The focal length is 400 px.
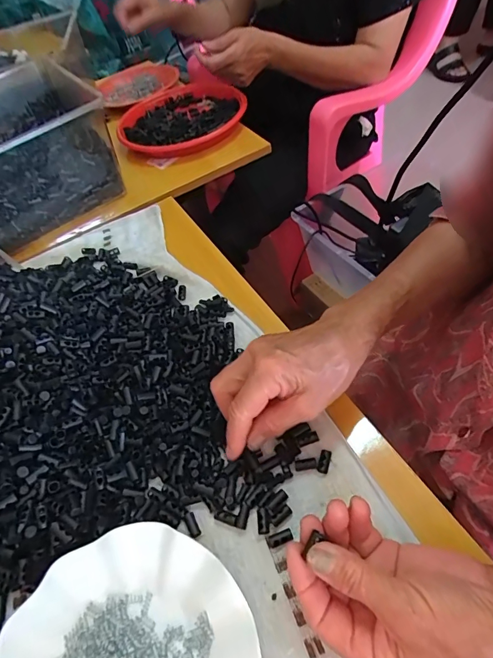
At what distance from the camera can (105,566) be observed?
31.2 centimetres

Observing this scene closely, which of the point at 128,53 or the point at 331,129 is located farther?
the point at 128,53

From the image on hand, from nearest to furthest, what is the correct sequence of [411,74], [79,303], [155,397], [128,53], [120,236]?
[155,397]
[79,303]
[120,236]
[411,74]
[128,53]

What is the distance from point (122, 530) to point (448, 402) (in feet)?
0.984

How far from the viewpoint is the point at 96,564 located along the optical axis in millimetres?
312

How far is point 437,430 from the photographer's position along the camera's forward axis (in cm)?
35.9

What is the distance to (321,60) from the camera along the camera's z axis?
75.4 centimetres

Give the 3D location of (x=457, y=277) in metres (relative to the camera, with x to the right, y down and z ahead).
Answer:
(0.193, -0.047, 0.371)

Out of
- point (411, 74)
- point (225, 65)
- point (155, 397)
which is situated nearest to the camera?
point (155, 397)

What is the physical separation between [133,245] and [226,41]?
0.391 m

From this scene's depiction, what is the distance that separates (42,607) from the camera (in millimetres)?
296

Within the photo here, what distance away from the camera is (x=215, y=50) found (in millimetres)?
668

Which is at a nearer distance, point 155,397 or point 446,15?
point 155,397

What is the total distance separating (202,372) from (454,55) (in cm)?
192.9

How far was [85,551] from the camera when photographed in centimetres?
31.3

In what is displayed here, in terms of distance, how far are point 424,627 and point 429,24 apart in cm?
94.2

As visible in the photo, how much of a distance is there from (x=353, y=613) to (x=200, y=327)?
0.956ft

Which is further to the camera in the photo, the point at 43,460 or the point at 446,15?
the point at 446,15

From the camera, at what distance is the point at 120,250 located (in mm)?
564

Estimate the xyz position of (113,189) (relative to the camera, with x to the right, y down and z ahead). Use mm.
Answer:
(-211, -220, 641)

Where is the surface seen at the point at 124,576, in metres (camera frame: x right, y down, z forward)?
(-0.094, 0.190, 0.310)

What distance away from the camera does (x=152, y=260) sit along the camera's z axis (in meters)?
0.537

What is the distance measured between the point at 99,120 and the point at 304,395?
0.774m
